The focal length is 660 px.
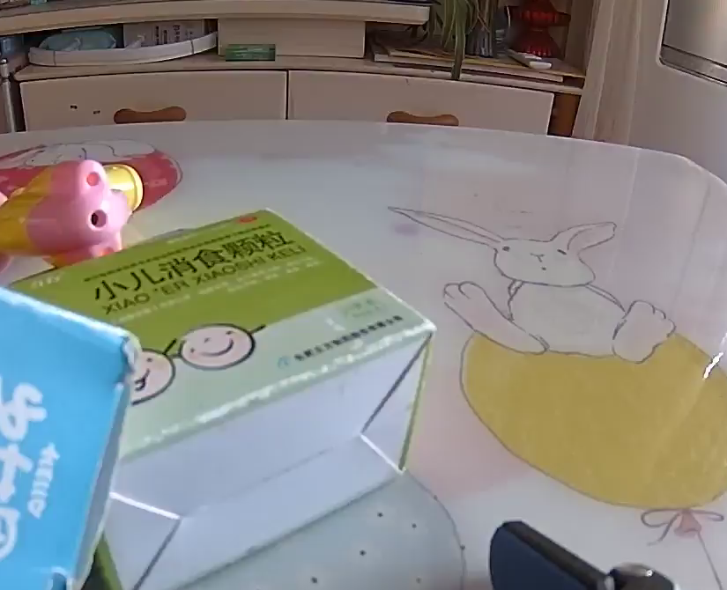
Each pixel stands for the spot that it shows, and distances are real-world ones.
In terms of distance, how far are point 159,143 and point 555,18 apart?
1.246m

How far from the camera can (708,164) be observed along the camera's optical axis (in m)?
1.160

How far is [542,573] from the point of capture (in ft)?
0.327

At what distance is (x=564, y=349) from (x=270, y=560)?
0.131 metres

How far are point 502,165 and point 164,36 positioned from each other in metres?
1.008

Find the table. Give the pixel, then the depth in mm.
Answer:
(591, 253), 292 mm

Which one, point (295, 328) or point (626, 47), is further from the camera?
point (626, 47)

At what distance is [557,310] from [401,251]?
0.229 feet

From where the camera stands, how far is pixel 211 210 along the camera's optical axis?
296 mm

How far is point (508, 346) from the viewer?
0.730 ft

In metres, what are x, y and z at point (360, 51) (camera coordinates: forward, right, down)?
(1.210, 0.004, -0.473)

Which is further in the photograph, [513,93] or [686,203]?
[513,93]

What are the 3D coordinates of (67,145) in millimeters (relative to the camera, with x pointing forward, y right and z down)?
(370, -180, -97)

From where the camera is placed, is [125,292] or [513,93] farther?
[513,93]

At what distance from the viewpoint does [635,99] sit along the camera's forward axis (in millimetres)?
1180

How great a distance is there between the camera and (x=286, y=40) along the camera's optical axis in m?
1.182

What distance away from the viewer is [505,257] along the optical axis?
27.9cm

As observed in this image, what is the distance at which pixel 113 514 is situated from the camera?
0.107 m
